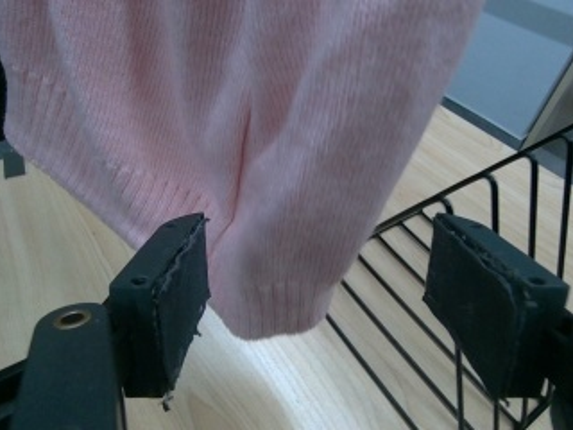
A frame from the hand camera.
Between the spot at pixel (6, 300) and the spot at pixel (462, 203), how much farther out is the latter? 10.2 cm.
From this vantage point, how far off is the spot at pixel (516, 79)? 132.5 cm.
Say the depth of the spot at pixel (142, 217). 16.9 cm.
